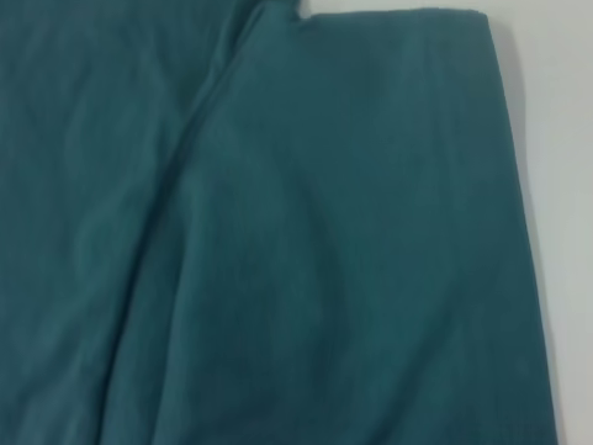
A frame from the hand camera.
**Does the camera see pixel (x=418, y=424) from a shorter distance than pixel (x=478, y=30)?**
Yep

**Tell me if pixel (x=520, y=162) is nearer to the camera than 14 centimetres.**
Nope

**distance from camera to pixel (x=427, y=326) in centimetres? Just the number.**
21.6

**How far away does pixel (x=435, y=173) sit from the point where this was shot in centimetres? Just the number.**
23.7

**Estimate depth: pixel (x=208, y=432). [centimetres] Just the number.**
21.2

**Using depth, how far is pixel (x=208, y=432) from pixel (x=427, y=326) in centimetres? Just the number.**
6.9

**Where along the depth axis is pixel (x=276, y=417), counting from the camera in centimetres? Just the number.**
21.3

